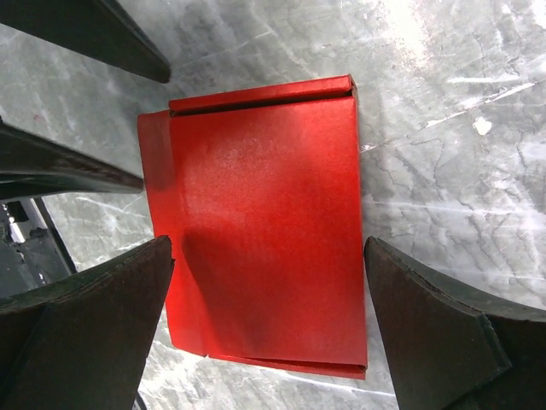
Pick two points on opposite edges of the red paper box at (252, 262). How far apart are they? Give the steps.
True span ~ 12.8 cm
Edges: (246, 90), (257, 364)
Apparent span = sqrt((257 - 246)**2 + (364 - 90)**2) = 274 px
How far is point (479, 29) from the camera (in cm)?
12.9
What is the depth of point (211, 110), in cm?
14.5
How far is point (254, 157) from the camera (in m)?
0.140
